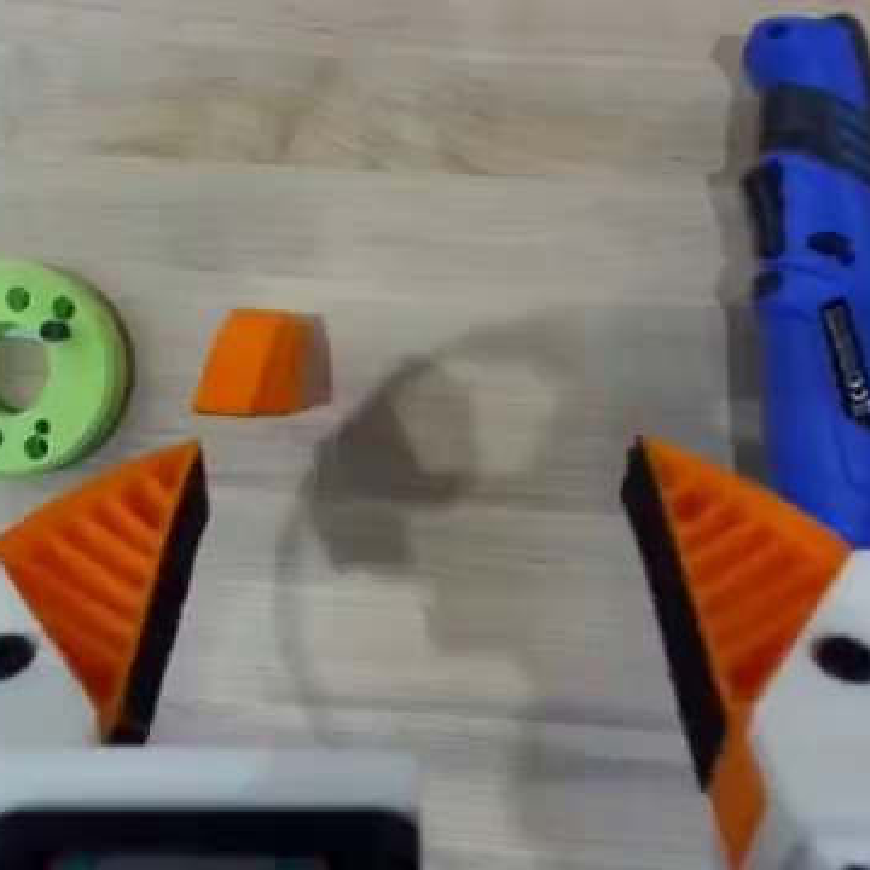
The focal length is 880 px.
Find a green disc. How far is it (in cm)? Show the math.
Position in the image: (8, 298)
Edges: (14, 262), (14, 472)
Span in pixels = 472 − 262 = 210 px
True span ≈ 8.5 cm
Depth = focal length × true span ÷ span in pixels = 880 × 8.5 ÷ 210 = 35.6 cm
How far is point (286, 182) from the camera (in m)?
0.37
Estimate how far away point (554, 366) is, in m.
0.37
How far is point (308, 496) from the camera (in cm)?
37.3
